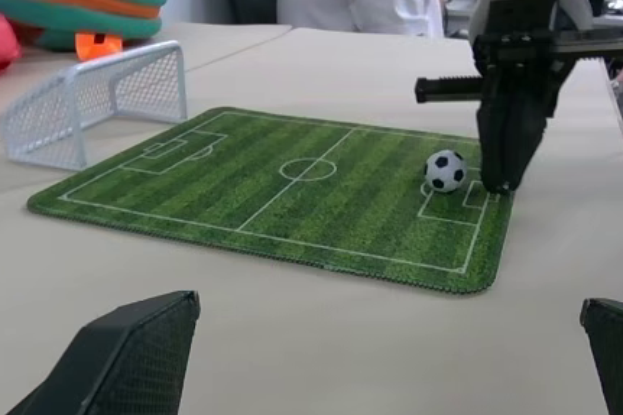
> Tell me how wide the soccer ball at (445, 168) is. Answer in cm. No need to be exact. Leave out the unit.
2
> Let me know the depth of the soccer ball at (445, 168). Answer in cm. No need to be exact. Leave out the unit.
30
